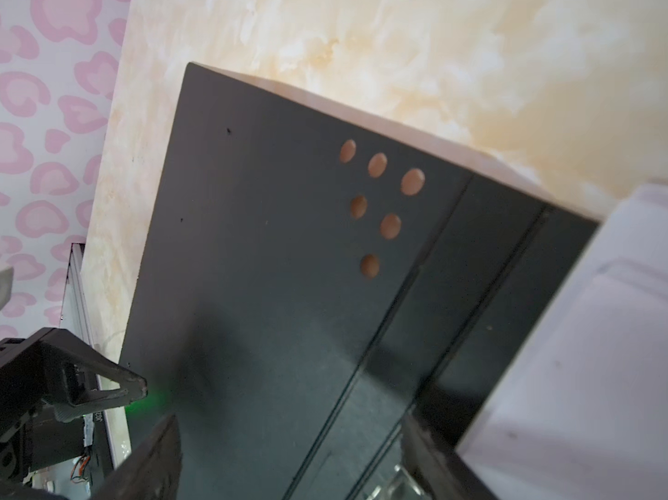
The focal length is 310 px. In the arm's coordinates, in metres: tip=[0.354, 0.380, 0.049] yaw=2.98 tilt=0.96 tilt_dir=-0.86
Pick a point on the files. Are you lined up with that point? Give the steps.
Files: pixel (614, 360)
Spot straight below the gripper: (349, 403)
Offset right in the image ≈ 0.071 m
Offset up in the image ≈ 0.026 m
Image right, in the arm's axes = (cos(yaw), sin(yaw)) = (cos(2.98), sin(2.98)) = (-0.987, 0.161)
Image up, in the arm's axes = (-sin(yaw), cos(yaw)) = (-0.161, -0.987)
Move = offset right * image right + offset up * image up = 0.071 * (-0.987, 0.161) + 0.026 * (-0.161, -0.987) = (-0.074, -0.014) m
Goal = tip + move = (0.354, 0.380) + (-0.074, -0.014) = (0.280, 0.366) m
Distance to move = sqrt((-0.074)^2 + (-0.014)^2) = 0.075 m
Lined up (within 0.02 m)? 0.075 >= 0.02, so no
